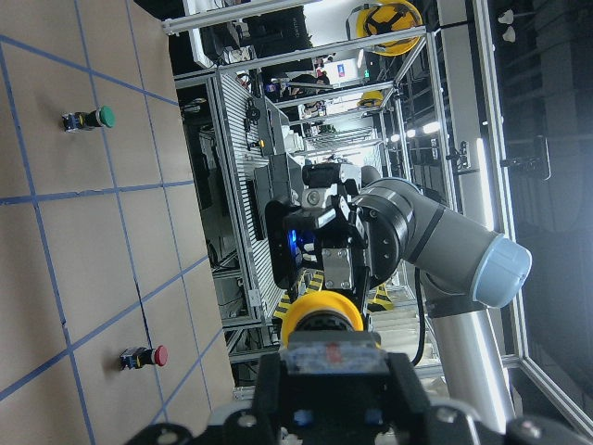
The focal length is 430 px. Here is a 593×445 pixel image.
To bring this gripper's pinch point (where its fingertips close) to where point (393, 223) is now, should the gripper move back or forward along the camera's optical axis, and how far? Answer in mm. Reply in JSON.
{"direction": "forward", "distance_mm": 185}

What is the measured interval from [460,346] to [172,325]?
73.1cm

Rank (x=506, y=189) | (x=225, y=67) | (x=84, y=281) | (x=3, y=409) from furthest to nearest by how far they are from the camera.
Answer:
(x=225, y=67), (x=506, y=189), (x=84, y=281), (x=3, y=409)

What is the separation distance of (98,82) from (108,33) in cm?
15.0

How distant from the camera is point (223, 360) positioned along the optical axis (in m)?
1.374

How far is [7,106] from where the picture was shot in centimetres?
62.1

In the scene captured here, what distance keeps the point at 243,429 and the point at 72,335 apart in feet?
2.256

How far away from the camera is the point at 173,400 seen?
992 mm

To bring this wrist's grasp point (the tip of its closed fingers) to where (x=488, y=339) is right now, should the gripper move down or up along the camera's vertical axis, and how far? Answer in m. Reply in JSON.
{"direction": "down", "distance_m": 0.088}

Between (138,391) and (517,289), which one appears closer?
(517,289)

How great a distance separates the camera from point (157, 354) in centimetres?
80.0

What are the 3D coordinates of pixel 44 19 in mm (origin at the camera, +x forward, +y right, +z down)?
(732, -437, -350)

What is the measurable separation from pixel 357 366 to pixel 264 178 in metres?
2.063

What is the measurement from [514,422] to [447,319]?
465 millimetres

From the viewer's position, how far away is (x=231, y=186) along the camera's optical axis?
197.2cm

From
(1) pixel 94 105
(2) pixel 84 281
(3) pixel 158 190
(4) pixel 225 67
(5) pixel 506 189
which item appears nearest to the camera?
(2) pixel 84 281

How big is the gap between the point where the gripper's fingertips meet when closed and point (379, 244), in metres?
0.196

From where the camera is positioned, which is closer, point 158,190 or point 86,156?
point 86,156

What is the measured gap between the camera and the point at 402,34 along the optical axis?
1.761m

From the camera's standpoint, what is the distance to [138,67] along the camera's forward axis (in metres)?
1.078

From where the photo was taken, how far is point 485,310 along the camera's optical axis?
1.808ft

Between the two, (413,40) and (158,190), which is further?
(413,40)

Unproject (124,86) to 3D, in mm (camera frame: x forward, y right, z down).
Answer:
(988, -401, -317)

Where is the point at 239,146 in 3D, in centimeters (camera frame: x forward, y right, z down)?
(209.4, -29.0, -38.1)

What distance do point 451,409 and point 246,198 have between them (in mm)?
1994

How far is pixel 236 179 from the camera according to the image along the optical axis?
1.974m

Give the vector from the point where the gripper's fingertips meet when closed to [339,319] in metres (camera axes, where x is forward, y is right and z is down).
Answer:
(0.022, 0.005, -0.017)
